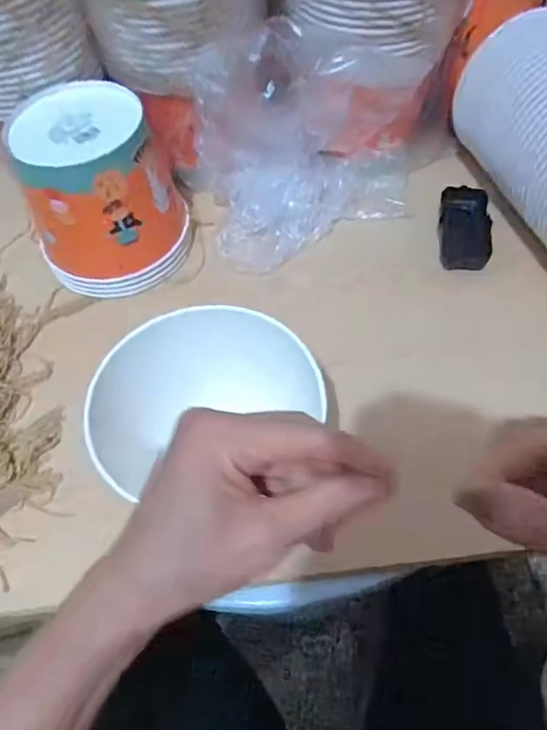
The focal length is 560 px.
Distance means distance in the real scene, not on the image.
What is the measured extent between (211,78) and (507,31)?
0.311 metres

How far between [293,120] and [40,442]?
1.350 feet

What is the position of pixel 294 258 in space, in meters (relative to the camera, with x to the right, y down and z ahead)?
(0.023, -0.120, 0.628)

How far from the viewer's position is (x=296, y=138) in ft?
1.991

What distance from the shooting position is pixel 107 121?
0.540 m

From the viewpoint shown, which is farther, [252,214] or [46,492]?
[252,214]

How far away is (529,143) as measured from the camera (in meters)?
0.595

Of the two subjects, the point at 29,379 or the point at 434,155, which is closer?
the point at 29,379

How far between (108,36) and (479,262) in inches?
17.33

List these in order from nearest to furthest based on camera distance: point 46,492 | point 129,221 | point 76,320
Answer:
point 46,492 → point 129,221 → point 76,320

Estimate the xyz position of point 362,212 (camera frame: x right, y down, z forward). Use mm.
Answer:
(104, -179, 655)

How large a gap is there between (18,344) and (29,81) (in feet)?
0.879

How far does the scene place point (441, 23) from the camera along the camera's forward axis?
562 mm

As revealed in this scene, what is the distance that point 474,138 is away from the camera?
25.13 inches

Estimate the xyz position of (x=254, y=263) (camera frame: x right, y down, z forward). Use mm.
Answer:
(-21, -114, 625)

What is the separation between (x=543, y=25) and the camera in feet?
1.813

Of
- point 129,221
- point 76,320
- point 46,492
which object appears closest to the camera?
point 46,492

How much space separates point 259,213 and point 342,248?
10.0 centimetres

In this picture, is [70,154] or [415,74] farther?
[415,74]

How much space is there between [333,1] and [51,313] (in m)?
0.422

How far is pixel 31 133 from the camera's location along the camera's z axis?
1.764 feet

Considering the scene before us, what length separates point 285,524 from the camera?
0.249 metres

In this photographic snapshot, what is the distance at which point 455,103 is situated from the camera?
63.9cm
